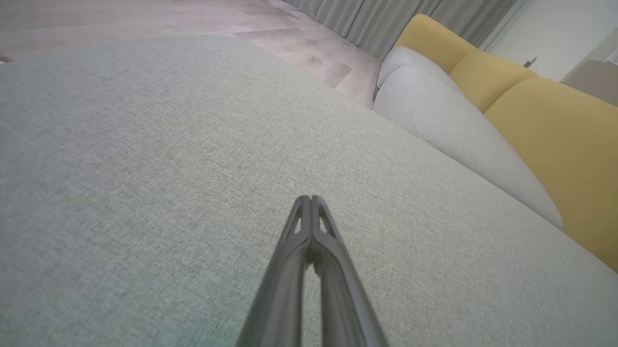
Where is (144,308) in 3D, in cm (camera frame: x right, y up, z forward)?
(-7.8, -5.9, 10.9)

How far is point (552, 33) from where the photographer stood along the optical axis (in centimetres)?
165.5

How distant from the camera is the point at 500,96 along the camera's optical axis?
140.5cm

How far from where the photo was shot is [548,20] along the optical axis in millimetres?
1772

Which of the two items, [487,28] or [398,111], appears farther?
[487,28]

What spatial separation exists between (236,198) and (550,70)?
2282mm

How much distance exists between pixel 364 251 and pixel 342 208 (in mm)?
39

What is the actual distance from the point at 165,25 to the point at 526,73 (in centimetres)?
198.0

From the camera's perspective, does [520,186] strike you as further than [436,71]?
No

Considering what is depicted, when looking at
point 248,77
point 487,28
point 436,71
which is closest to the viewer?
point 248,77

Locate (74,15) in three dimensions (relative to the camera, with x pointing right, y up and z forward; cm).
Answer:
(-92.5, 66.9, 85.9)

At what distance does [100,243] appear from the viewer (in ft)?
0.38

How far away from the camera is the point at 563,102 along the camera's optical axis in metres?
0.91

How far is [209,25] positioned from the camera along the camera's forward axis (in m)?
1.37

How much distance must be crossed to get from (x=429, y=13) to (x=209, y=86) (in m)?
3.58

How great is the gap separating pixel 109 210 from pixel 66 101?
0.10 meters

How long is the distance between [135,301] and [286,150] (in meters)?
0.15

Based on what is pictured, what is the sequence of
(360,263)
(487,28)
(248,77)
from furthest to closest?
(487,28)
(248,77)
(360,263)

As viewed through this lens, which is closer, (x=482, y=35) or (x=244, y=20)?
(x=244, y=20)

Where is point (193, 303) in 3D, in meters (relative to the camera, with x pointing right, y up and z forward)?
(-0.059, -0.061, 0.118)

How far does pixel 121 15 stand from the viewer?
39.80 inches

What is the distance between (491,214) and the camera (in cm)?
29.5

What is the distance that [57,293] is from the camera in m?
0.10
